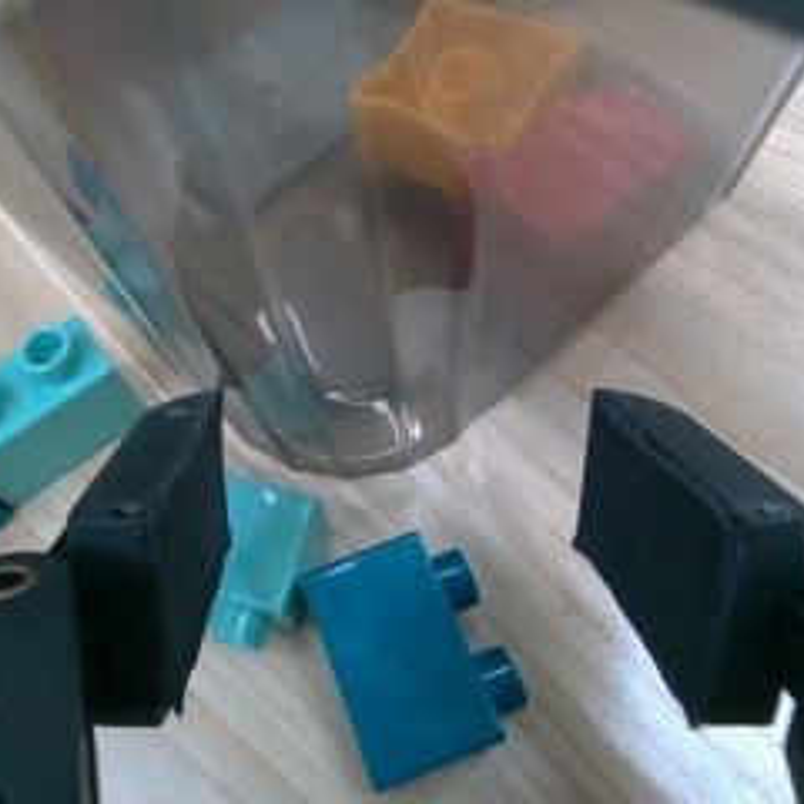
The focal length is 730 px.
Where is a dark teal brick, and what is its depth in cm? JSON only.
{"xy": [410, 654], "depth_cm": 10.4}
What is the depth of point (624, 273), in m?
0.137
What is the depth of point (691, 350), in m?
0.136
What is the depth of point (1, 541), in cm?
13.5
